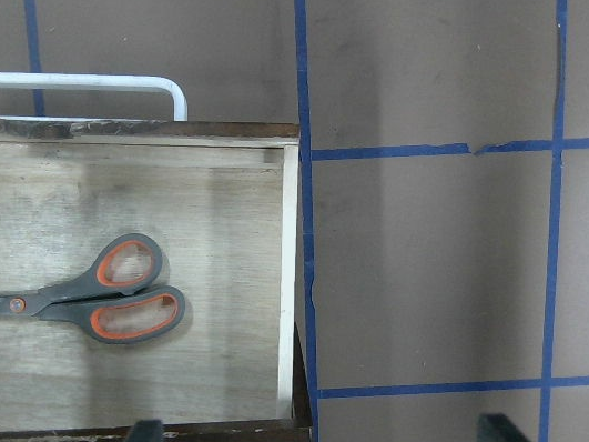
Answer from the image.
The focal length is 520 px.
Input: What's the camera depth reading for pixel (217, 344)?
(A) 114 mm
(B) 207 mm
(C) 376 mm
Output: C
Input: Given pixel (315, 112) and pixel (179, 234), return the one farther from the camera.
(A) pixel (315, 112)
(B) pixel (179, 234)
Output: A
Input: How far does the camera sit from pixel (190, 102)?
(A) 327 mm
(B) 473 mm
(C) 156 mm
(D) 226 mm
Output: B
Input: How far is pixel (33, 190) from where the picture was taken?
(A) 370 mm
(B) 245 mm
Output: A
Input: Let me know the depth of pixel (268, 343).
(A) 378 mm
(B) 706 mm
Output: A
Input: I want to know how far pixel (557, 362) is from the camera.
(A) 266 mm
(B) 520 mm
Output: B
